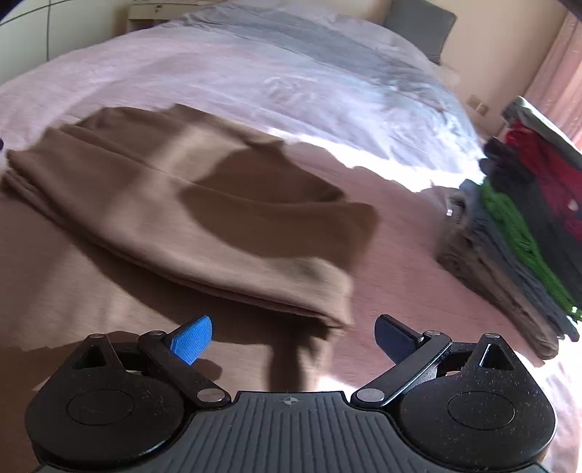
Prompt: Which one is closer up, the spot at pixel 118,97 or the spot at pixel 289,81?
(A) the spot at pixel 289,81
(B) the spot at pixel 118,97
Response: B

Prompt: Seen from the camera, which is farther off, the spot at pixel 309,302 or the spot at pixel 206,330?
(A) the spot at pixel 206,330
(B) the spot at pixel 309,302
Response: B

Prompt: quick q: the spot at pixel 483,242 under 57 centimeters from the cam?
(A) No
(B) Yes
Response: B

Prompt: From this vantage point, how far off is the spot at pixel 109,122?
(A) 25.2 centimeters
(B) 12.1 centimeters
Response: A

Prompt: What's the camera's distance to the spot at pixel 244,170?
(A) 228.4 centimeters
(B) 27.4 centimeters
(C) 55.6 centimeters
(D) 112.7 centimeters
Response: B

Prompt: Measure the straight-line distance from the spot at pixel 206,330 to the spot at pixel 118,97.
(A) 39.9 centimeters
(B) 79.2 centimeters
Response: A

